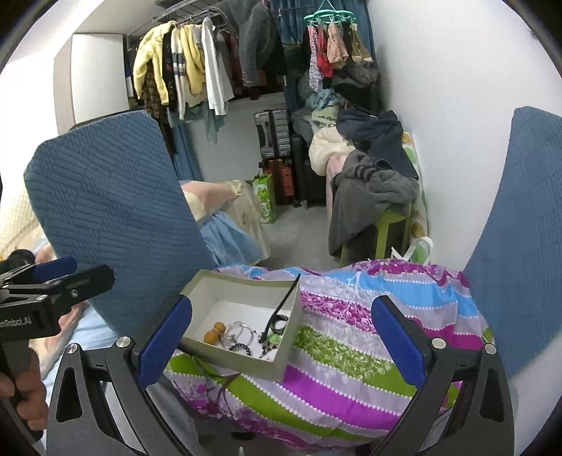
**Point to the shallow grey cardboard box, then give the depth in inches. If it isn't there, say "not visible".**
x=292, y=351, 14.8in

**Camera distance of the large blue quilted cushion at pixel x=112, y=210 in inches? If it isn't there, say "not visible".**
It's 12.1in away.

